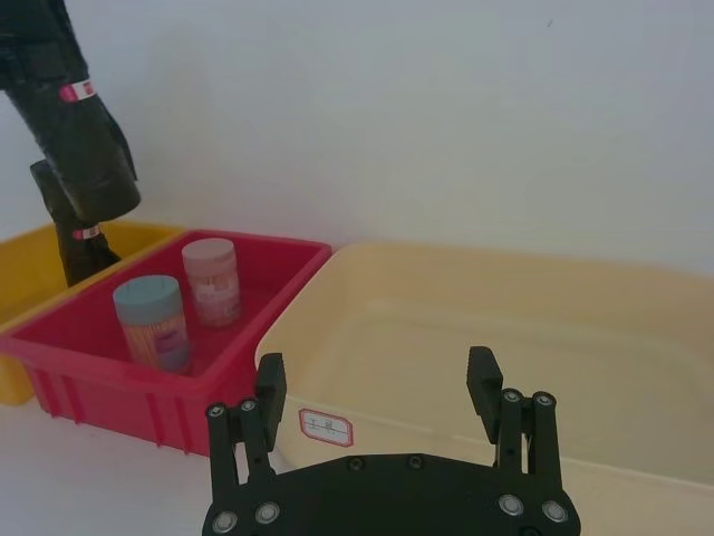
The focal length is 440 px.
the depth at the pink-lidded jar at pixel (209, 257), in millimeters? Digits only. 409
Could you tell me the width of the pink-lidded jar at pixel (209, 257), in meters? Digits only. 0.043
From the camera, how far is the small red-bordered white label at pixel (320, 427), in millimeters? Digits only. 236
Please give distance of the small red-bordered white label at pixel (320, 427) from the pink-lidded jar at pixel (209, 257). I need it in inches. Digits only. 9.1
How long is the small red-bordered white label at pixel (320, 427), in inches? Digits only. 1.2
